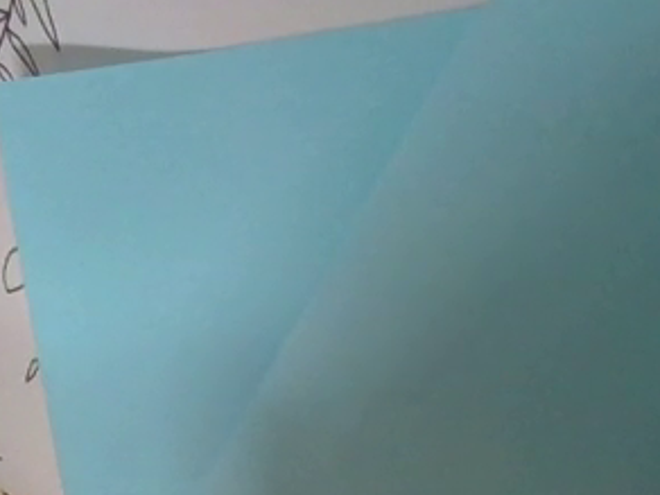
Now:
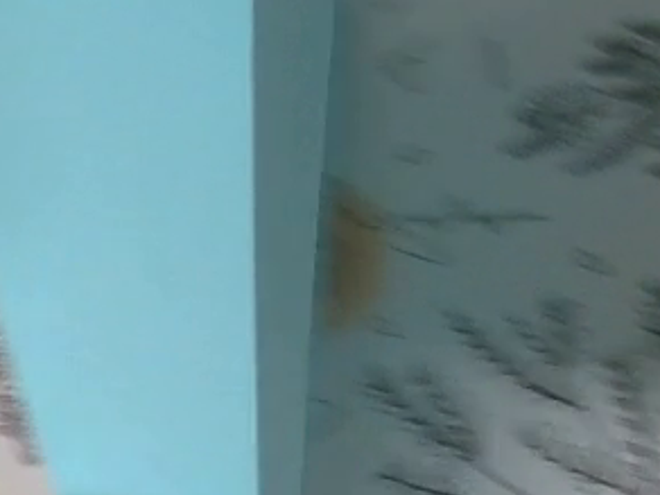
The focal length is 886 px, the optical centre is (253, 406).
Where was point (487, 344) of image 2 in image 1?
out of view
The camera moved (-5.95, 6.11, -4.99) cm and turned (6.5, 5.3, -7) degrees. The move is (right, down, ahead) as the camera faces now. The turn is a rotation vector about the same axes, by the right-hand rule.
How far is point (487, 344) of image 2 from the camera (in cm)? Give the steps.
Same point in image 1: out of view, so can't triangulate
Estimated depth ≈ 14.8 cm
